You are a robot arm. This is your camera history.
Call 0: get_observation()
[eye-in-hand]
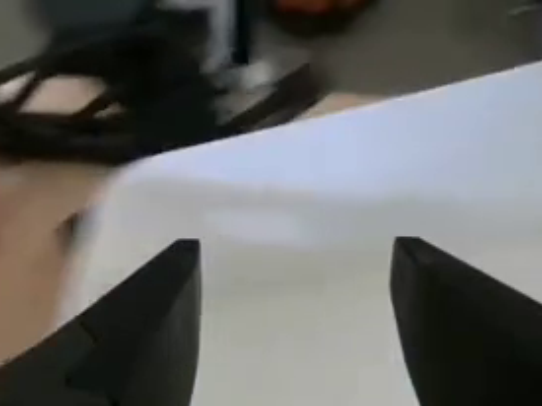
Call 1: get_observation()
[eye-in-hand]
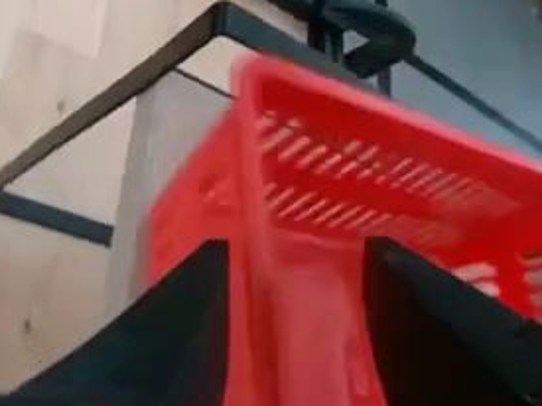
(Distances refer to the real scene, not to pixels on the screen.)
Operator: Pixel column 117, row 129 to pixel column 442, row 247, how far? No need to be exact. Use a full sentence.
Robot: The direct distance between pixel column 117, row 129 and pixel column 442, row 247 works out to 0.19 m.
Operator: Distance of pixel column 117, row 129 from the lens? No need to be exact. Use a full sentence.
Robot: The camera depth at pixel column 117, row 129 is 0.33 m.
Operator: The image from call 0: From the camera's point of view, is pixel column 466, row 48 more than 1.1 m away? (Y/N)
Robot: Y
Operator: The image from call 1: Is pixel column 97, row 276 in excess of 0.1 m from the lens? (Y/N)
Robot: Y
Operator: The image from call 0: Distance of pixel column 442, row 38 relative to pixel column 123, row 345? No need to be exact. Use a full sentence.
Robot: Measured in 3D, the distance from pixel column 123, row 345 to pixel column 442, row 38 is 2.98 m.
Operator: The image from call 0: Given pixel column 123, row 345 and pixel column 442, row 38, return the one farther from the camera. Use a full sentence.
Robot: As for pixel column 123, row 345 and pixel column 442, row 38, the farther away is pixel column 442, row 38.
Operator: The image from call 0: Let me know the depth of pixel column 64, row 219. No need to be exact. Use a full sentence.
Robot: From the lens, pixel column 64, row 219 is about 0.65 m away.
